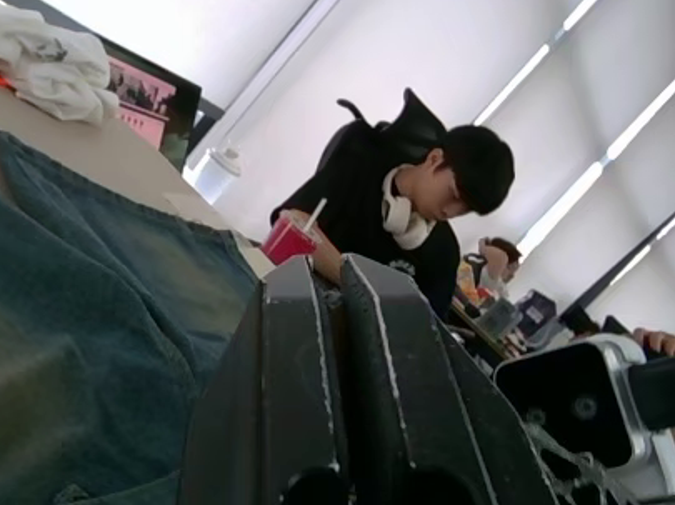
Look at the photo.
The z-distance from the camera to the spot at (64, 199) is 43 centimeters.
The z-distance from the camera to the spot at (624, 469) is 22 centimeters.
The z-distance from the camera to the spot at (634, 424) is 23 centimeters.
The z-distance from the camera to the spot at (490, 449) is 6 centimeters.
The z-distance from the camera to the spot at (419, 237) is 161 centimeters.
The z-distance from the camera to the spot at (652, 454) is 22 centimeters.
